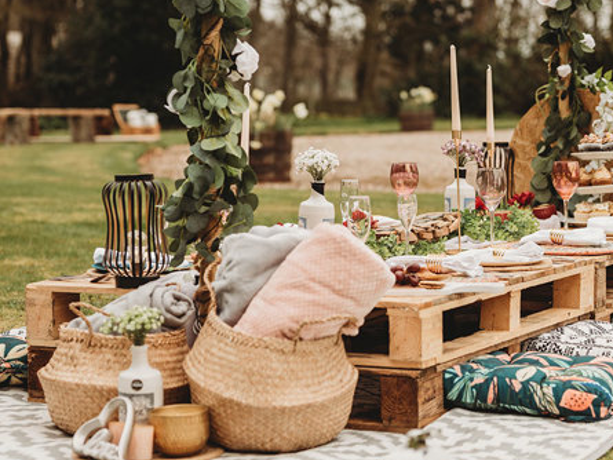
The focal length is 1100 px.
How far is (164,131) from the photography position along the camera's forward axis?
28117mm

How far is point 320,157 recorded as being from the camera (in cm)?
483

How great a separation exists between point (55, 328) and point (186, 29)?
53.9 inches

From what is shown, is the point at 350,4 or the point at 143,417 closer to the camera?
the point at 143,417

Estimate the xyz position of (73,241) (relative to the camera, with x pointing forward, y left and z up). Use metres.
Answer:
(9.78, 2.06, -0.10)

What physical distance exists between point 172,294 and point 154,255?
1.75 ft

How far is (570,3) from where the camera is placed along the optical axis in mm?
6817

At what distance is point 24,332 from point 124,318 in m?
1.77

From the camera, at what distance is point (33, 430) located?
4.15m

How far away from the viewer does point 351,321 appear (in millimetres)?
3818

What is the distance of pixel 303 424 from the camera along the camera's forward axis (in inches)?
148

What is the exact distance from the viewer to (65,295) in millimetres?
4681

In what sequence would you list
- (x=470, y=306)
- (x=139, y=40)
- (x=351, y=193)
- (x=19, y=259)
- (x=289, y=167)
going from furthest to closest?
(x=139, y=40) → (x=289, y=167) → (x=19, y=259) → (x=470, y=306) → (x=351, y=193)

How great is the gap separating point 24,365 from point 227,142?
145cm

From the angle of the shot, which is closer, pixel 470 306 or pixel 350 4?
pixel 470 306

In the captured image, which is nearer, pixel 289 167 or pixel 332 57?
pixel 289 167

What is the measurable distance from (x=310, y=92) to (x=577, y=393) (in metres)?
41.7

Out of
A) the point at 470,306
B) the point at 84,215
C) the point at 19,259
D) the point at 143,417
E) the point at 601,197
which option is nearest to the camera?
the point at 143,417

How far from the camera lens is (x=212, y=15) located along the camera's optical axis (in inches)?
169

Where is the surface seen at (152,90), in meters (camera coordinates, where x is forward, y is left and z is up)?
(28.17, 3.93, 3.57)

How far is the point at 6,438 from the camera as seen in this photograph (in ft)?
13.2

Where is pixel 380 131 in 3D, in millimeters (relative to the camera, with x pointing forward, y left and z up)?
(23181, -1571, 2080)

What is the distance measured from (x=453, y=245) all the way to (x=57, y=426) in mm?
2132
